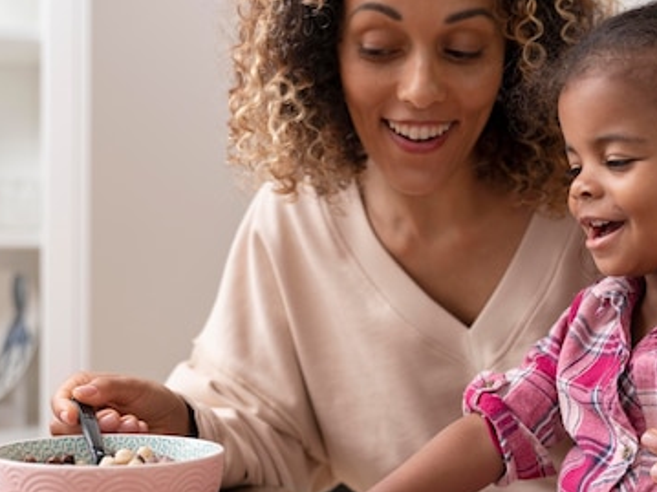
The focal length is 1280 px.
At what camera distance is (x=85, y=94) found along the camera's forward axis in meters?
3.09

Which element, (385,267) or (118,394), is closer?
(118,394)

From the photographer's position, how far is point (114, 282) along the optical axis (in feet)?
10.3

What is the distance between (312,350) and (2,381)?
1745mm

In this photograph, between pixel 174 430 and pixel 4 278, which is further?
pixel 4 278

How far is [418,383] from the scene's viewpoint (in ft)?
5.30

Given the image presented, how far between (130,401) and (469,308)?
501 mm

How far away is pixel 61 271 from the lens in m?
3.07

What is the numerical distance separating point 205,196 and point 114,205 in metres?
0.24

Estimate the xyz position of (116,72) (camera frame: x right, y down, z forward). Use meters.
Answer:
(-0.52, -0.43, 3.17)

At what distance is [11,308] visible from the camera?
10.7 feet

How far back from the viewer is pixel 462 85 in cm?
150

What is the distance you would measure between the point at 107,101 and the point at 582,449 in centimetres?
217

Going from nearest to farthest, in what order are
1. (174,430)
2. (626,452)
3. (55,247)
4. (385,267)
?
(626,452) < (174,430) < (385,267) < (55,247)

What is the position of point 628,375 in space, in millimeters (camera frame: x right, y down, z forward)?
(271, 117, 1154)

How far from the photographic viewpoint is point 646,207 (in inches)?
43.3

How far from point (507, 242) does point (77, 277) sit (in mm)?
1673

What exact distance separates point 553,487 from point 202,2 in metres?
2.04

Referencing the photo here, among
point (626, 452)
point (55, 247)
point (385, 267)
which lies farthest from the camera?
point (55, 247)

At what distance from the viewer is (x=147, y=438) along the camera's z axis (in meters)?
1.11

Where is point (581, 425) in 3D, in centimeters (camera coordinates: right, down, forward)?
(24, 17, 119)

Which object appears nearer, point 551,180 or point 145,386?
point 145,386

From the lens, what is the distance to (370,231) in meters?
1.67
